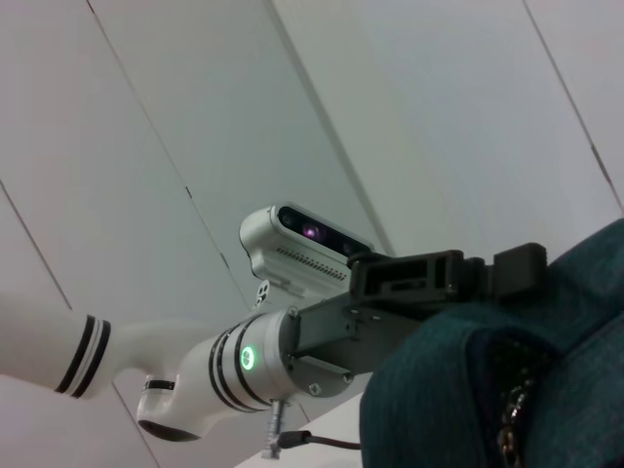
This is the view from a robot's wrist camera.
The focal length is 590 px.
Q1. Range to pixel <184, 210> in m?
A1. 1.3 m.

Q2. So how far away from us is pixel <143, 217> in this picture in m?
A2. 1.3 m.

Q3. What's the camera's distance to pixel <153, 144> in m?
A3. 1.3 m.

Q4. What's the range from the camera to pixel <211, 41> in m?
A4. 1.4 m.

